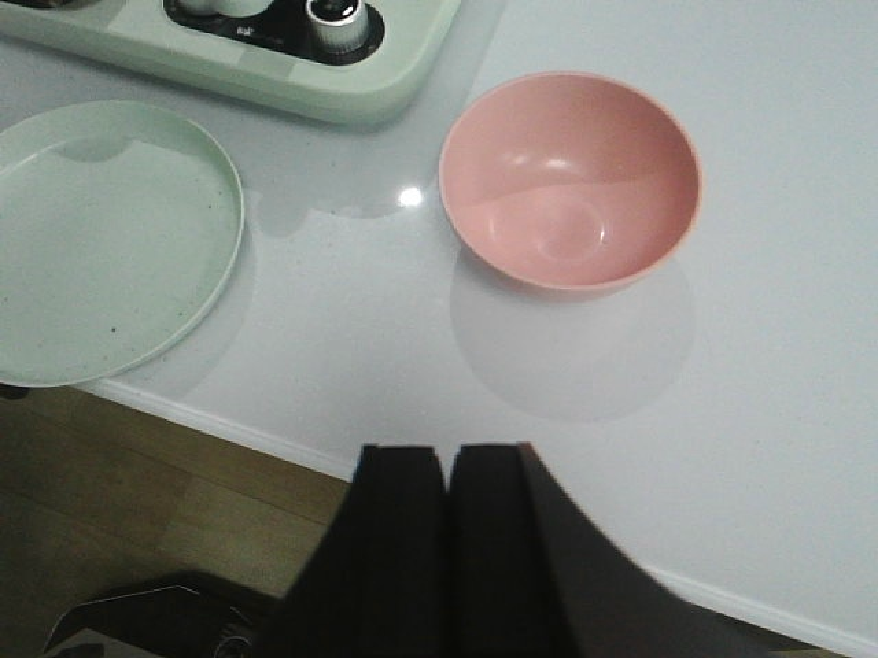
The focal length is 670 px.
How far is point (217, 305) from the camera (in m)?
0.388
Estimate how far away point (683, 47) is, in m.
0.459
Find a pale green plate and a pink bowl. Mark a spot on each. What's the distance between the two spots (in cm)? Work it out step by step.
Pale green plate: pixel (124, 199), depth ≈ 41.2 cm
Pink bowl: pixel (571, 177), depth ≈ 40.2 cm
Offset across the image ≈ 26.9 cm
Depth offset = 41.2 − 40.2 = 1.0 cm
Distance = √(offset across the image² + depth offset²) = √(26.9² + 1.0²) = 26.9 cm
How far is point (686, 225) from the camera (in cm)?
33.9
